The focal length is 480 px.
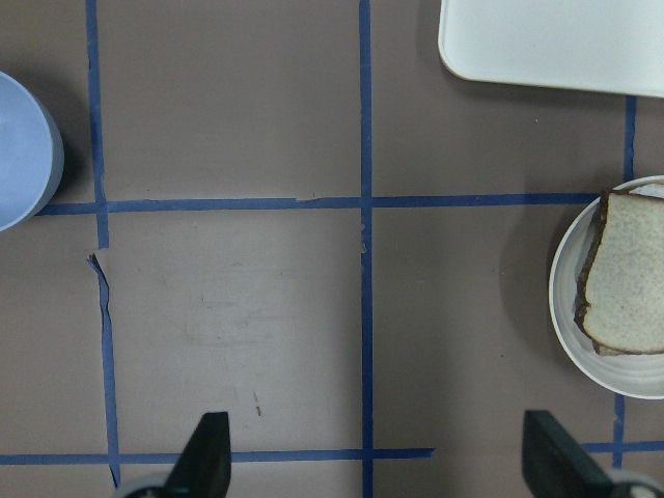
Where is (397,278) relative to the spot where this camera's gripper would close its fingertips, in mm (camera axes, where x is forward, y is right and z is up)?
(288, 45, 30)

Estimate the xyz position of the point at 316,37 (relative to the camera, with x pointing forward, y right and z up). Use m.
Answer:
(0.430, -0.018, 0.189)

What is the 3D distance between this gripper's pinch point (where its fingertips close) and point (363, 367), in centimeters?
30.0

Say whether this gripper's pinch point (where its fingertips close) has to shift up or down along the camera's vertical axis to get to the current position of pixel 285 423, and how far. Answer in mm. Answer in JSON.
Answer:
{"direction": "down", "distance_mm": 110}

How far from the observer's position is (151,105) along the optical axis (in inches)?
17.09

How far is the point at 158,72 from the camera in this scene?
1.416 feet

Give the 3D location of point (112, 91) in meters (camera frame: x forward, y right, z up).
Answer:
(0.433, -0.202, 0.141)

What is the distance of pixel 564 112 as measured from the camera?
0.437m

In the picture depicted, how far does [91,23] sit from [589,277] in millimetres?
494

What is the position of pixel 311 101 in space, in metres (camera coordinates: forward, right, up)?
(0.435, -0.022, 0.133)

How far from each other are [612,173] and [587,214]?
0.189 feet

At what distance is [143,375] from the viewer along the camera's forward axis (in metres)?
0.454

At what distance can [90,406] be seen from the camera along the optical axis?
0.456 meters

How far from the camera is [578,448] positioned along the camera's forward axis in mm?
122

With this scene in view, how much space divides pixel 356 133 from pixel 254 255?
5.76 inches

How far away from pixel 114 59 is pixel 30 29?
0.080m

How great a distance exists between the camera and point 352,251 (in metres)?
0.446

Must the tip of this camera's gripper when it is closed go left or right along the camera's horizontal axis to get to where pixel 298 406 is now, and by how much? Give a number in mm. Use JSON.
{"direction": "left", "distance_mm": 48}

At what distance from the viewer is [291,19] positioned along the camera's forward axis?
1.407 ft

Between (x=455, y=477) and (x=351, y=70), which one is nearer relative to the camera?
(x=351, y=70)

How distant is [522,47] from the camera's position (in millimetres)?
430

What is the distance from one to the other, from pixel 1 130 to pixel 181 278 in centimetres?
20.7

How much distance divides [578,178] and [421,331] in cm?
20.2
